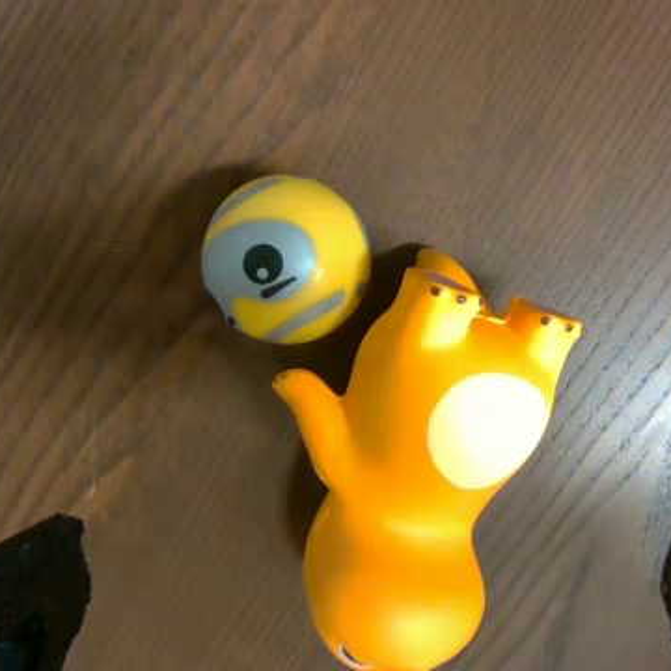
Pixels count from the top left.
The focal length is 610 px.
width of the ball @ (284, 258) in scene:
5.5 centimetres.
